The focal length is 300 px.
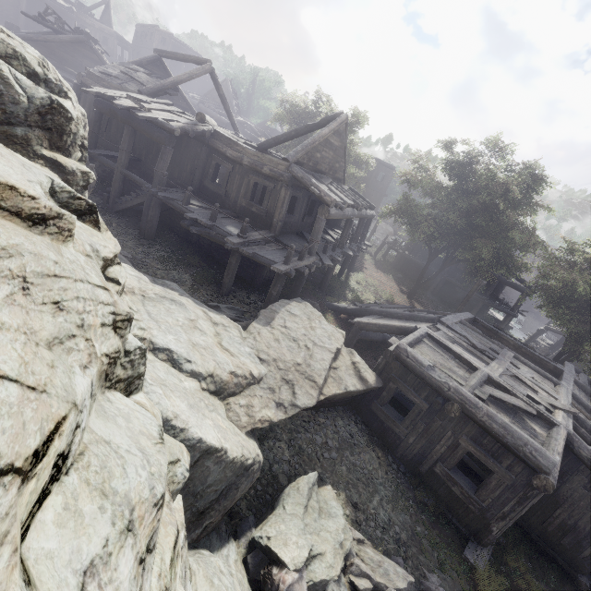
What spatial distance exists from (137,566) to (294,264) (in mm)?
10085

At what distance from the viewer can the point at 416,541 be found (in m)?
7.15

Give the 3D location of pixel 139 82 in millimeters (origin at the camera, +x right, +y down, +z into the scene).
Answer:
(-8474, -11593, 16094)

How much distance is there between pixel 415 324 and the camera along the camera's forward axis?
12.3 m

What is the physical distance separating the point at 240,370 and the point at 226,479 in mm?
2200

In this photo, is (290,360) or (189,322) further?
(290,360)

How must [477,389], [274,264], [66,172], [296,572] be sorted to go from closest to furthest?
[296,572] → [66,172] → [477,389] → [274,264]

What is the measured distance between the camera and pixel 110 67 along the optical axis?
1703cm

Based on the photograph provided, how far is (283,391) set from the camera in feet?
22.9

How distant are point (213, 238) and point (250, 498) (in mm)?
9038

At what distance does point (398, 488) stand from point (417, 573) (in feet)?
6.20

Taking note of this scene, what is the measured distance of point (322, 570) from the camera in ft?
16.1

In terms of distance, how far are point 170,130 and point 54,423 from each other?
13262 millimetres

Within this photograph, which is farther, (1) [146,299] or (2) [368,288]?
(2) [368,288]

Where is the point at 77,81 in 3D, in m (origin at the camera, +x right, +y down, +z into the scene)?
(-12.29, -12.03, 16.62)

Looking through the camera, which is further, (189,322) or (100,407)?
(189,322)

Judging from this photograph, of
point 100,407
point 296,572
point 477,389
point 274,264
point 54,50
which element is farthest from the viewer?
point 54,50

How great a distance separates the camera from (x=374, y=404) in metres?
9.60

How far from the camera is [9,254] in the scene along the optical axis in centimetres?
198

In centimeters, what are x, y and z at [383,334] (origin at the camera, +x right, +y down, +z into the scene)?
(462, 206, 1548)

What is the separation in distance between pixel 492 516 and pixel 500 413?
2.57 m

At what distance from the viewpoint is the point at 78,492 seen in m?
1.53

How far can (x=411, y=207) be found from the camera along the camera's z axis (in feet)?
69.6
